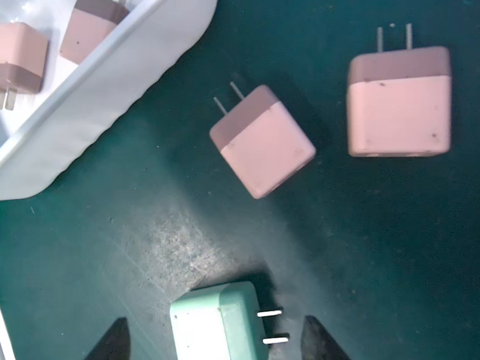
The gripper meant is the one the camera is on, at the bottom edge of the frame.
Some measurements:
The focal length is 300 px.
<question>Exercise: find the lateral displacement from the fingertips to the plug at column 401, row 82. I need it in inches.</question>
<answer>Right by 3.3 in</answer>
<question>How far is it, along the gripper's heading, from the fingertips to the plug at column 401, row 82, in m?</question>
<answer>0.079 m</answer>
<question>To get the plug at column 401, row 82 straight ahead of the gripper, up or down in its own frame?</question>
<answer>Up</answer>
